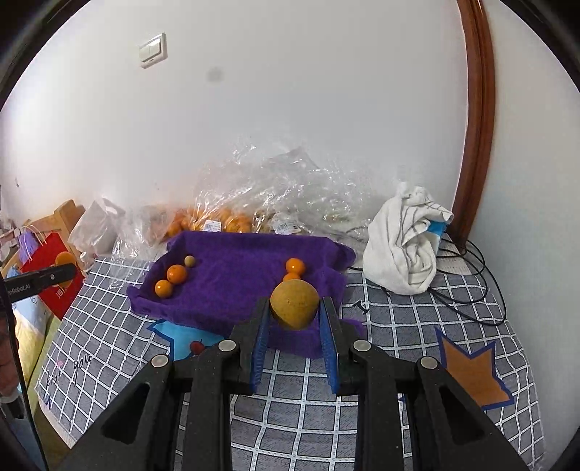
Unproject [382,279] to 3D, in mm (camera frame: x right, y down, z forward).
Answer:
(139, 52, 332)

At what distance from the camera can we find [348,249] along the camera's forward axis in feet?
1.336

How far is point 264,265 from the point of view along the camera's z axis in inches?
16.58

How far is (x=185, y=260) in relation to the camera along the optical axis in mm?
418

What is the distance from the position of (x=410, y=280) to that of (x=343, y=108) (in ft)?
1.239

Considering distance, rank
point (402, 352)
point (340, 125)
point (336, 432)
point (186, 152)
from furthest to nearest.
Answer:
point (186, 152) > point (340, 125) > point (402, 352) > point (336, 432)

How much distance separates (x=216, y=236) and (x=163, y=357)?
421 millimetres

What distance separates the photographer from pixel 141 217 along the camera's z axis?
481 mm

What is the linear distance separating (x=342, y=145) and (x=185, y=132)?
1.297 feet

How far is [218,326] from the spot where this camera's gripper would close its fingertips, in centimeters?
21.6

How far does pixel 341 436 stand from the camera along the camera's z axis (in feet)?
0.596

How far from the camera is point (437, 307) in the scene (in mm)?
313

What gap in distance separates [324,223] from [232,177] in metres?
0.242

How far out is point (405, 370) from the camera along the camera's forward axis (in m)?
0.063

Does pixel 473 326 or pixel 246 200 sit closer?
pixel 473 326

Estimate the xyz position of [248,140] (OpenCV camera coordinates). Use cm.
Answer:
(-10.8, -25.3, 48.3)

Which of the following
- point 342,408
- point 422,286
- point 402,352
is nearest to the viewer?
point 342,408

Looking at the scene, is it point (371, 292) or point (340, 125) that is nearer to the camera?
point (371, 292)

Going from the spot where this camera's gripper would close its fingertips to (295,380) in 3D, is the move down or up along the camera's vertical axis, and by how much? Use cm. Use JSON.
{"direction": "down", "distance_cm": 13.4}

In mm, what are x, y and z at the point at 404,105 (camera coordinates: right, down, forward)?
(249, -319, 386)

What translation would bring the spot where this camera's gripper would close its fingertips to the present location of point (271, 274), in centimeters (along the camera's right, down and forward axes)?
(-4.2, 1.4, 27.0)

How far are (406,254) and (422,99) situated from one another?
0.373 meters

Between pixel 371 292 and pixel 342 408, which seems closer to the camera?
pixel 342 408

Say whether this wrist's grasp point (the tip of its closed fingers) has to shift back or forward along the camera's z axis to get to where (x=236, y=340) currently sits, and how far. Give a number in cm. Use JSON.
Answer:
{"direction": "back", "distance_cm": 5.0}

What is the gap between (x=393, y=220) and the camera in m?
0.357

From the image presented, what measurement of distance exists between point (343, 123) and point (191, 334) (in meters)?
0.513

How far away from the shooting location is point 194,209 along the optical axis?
52.8 centimetres
